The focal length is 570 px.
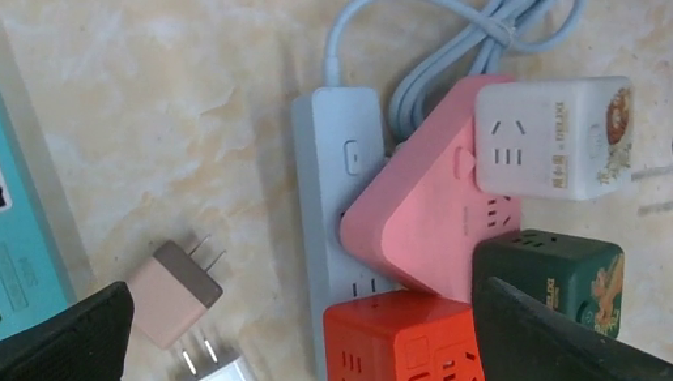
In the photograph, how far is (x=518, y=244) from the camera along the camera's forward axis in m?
0.303

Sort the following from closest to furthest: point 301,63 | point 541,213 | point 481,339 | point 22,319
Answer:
point 481,339, point 22,319, point 301,63, point 541,213

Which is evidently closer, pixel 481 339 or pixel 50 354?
pixel 50 354

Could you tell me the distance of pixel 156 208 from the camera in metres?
0.311

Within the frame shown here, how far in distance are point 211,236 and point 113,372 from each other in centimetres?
19.6

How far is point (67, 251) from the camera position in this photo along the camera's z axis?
294mm

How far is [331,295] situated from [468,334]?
73 millimetres

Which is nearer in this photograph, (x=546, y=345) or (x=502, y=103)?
(x=546, y=345)

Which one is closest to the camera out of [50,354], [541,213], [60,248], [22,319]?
[50,354]

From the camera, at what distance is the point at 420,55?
1.223 ft

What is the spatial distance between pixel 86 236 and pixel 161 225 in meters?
0.040

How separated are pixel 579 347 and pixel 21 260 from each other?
0.822 ft

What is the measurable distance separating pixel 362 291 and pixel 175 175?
12.3 cm

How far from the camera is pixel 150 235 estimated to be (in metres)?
0.309

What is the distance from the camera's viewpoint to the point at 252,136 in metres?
0.332

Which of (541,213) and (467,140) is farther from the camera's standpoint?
(541,213)

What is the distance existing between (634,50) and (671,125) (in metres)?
0.063

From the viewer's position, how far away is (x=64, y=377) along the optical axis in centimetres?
9.9

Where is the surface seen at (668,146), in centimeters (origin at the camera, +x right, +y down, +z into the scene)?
(24.6, -3.2, 43.3)

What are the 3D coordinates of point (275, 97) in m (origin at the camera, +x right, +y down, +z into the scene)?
(-0.037, -0.055, 0.339)

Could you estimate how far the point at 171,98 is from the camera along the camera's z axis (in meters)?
0.319

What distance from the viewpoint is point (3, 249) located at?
25.7 centimetres

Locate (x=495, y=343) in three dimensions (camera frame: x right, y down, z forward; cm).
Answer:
(3.7, 3.6, 13.2)
